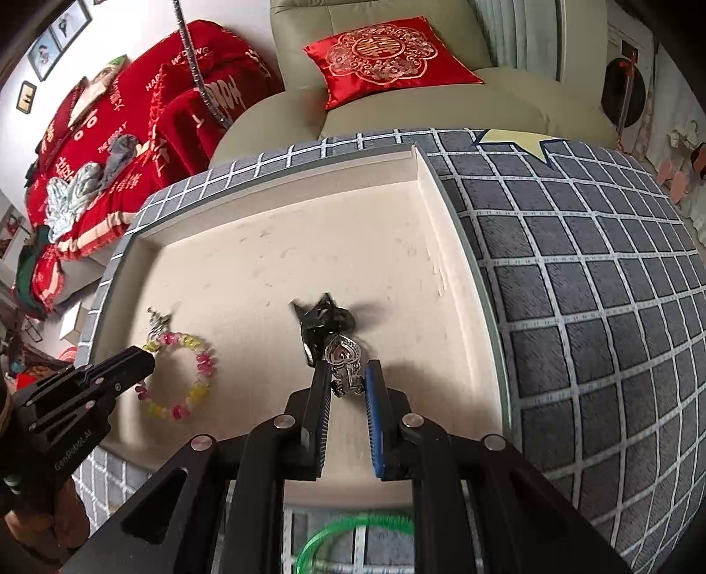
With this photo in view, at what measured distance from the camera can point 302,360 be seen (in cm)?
14.6

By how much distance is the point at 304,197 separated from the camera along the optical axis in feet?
0.678

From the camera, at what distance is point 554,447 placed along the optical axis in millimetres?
93

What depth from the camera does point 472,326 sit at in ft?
0.403

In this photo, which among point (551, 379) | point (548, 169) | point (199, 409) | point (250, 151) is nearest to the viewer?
point (551, 379)

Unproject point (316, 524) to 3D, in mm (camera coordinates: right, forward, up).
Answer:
(-15, 104, -114)

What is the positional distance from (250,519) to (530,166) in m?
0.292

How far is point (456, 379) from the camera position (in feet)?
0.406

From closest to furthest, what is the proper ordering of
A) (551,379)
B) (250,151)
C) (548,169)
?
(551,379), (548,169), (250,151)

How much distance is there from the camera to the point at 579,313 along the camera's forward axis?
121 millimetres

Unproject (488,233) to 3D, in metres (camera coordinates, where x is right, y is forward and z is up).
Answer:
(0.096, 0.161, 0.046)

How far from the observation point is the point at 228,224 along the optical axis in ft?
0.727

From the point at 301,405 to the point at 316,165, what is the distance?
0.170 m

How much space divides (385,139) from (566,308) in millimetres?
225

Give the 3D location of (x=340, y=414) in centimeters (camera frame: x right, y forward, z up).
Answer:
(-0.3, 12.9, -5.7)

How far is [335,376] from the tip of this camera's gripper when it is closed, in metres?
0.006

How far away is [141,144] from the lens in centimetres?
92.1

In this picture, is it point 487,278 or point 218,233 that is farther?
point 218,233

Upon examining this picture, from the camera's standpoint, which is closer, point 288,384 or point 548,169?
point 288,384

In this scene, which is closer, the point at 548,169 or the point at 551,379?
the point at 551,379

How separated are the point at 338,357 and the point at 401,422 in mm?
60

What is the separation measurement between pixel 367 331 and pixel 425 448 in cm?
8.8

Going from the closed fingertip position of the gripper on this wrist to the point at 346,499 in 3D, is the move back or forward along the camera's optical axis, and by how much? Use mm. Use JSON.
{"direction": "back", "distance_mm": 26}

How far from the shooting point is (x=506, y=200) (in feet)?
0.561

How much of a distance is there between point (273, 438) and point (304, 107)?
2.316 feet

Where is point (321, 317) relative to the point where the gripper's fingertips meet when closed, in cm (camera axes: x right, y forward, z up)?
(-1.4, 1.0, 2.8)

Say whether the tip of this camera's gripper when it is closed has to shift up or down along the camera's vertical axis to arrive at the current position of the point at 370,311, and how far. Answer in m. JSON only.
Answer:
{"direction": "up", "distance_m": 0.031}
